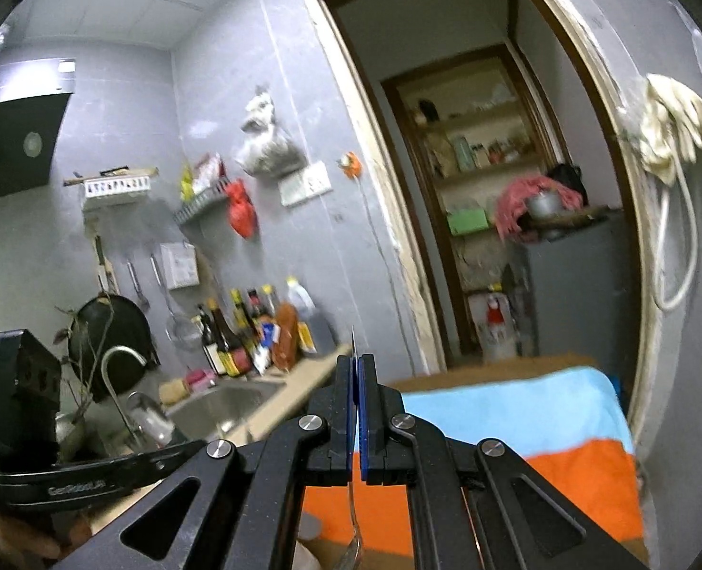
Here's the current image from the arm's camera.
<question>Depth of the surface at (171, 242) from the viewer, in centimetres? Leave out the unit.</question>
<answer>94.6</answer>
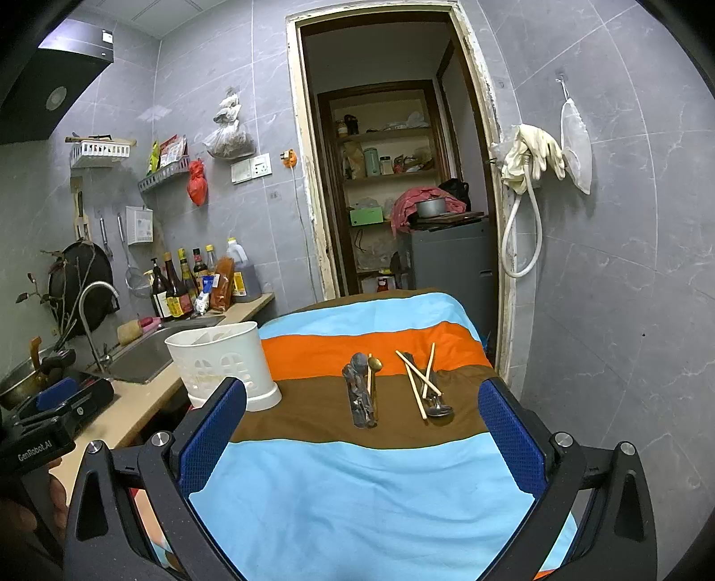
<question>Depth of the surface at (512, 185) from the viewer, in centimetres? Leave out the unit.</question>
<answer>77.7</answer>
